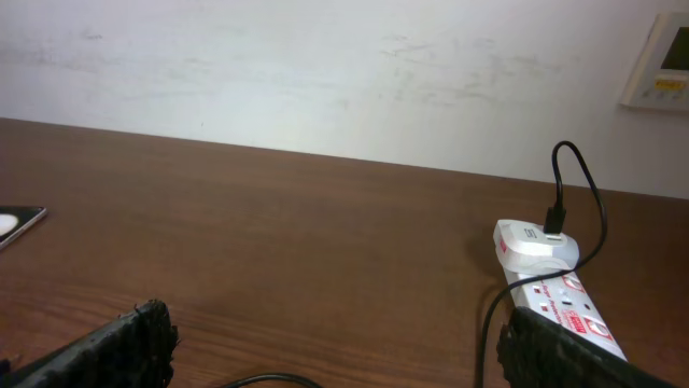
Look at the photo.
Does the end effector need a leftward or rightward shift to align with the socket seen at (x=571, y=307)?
right
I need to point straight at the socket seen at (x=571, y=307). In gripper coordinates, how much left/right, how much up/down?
right 7.9 inches and down 5.8 inches
